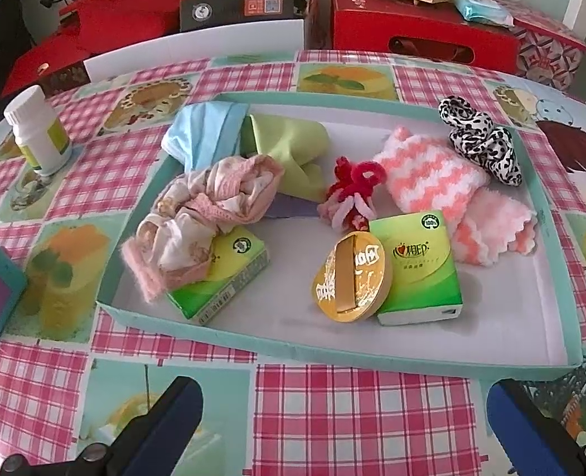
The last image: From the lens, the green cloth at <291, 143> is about 22 cm away.
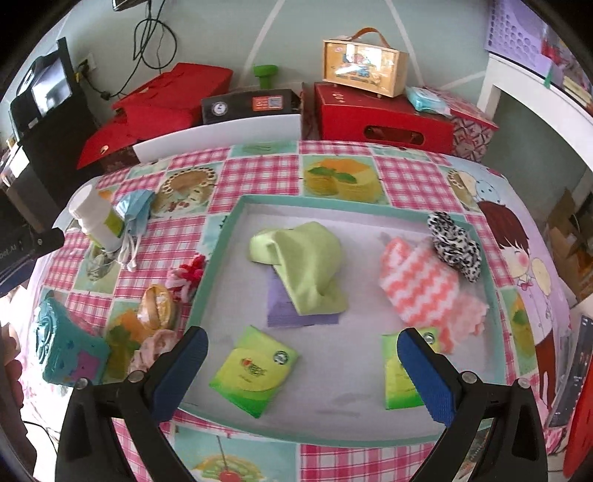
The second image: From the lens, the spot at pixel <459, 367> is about 16 cm away.
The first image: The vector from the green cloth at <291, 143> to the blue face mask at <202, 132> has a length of 7 cm.
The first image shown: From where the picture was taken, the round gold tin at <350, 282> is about 18 cm away.
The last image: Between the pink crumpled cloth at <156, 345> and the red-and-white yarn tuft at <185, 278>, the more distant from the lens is the red-and-white yarn tuft.
